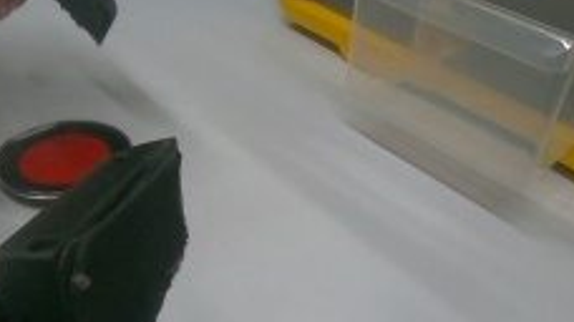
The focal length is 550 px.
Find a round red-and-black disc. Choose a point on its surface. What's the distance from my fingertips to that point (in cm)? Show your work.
Where the fingertips would meet: at (387, 172), depth ≈ 11.2 cm
Round red-and-black disc: at (49, 154), depth ≈ 26.2 cm
Forward = object depth − fingertip depth = 26.2 − 11.2 = 15.0 cm
Right of the fingertips ≈ -15.1 cm
Down from the fingertips ≈ 0.1 cm
Total distance = √(forward² + right² + down²) = √(15.0² + (-15.1)² + 0.1²) = 21.3 cm
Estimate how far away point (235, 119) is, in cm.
32.2
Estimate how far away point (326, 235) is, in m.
0.251
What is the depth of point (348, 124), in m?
0.332
